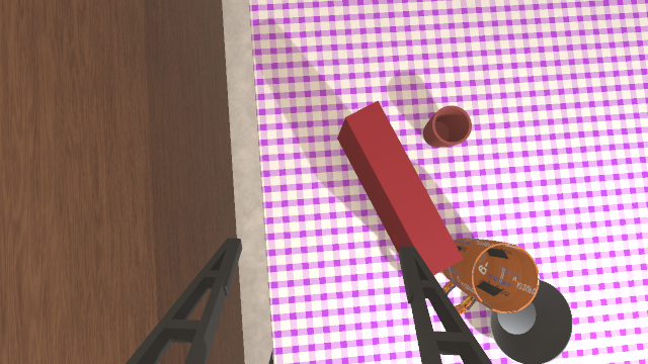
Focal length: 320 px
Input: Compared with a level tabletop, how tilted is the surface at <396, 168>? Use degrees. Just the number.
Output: 0
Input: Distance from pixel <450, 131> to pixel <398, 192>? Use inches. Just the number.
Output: 7
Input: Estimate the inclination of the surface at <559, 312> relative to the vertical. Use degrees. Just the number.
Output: 41
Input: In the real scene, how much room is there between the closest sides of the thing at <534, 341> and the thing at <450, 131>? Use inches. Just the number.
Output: 7
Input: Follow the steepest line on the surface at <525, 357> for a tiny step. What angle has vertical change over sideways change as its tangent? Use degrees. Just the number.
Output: 50
